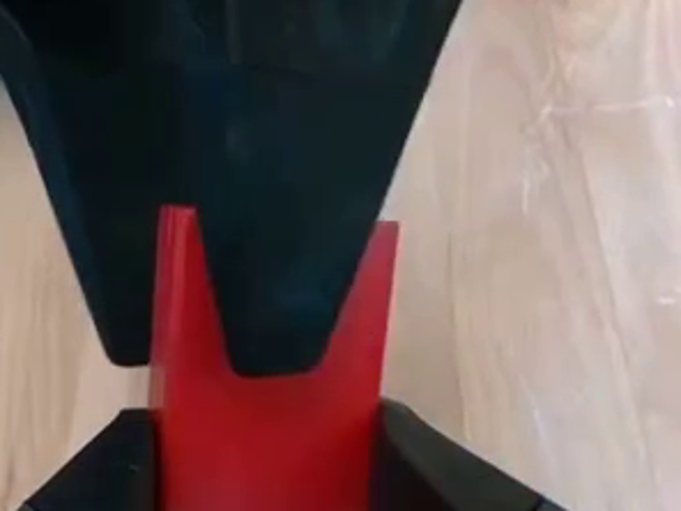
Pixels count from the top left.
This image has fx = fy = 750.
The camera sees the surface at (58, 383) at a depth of 0.277 m.
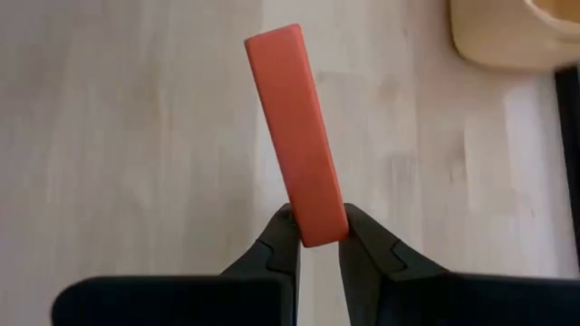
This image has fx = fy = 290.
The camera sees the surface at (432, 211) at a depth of 0.245 m.
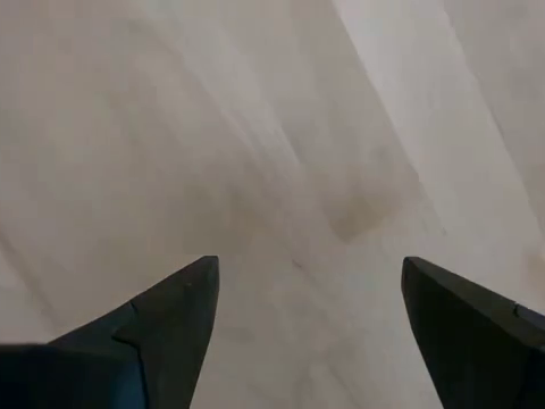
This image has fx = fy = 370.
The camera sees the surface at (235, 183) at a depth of 0.177 m.
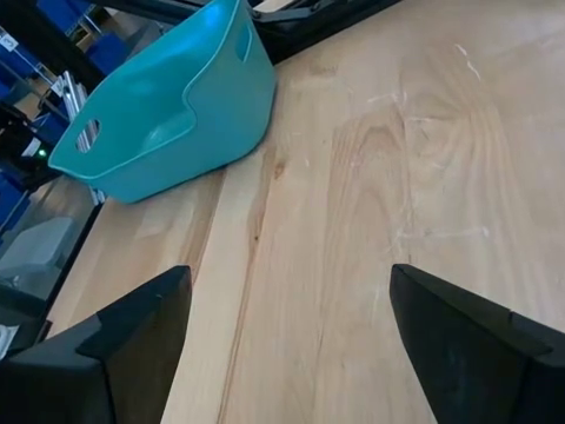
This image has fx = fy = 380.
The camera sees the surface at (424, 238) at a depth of 0.182 m.
